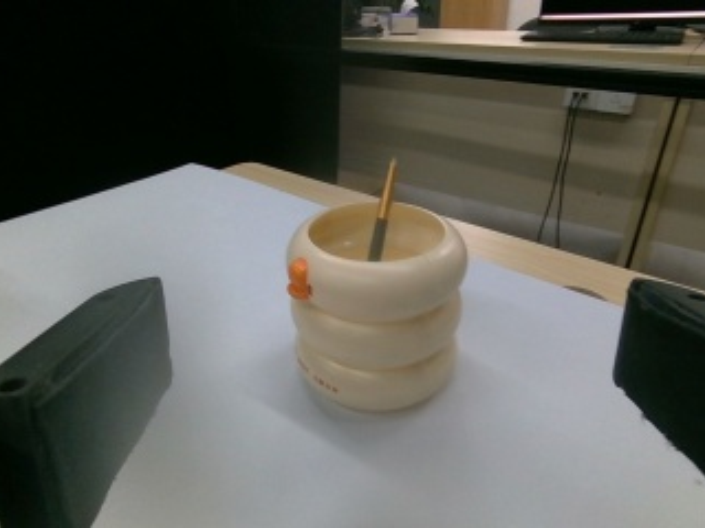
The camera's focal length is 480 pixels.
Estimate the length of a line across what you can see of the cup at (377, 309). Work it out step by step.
Actual size ≈ 12.8 cm
Endpoints: (377, 201), (377, 410)
Size in the image = 410 - 201 = 209 px
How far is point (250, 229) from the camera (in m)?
0.500
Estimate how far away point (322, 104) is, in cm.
140.7
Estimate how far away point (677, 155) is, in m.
1.227
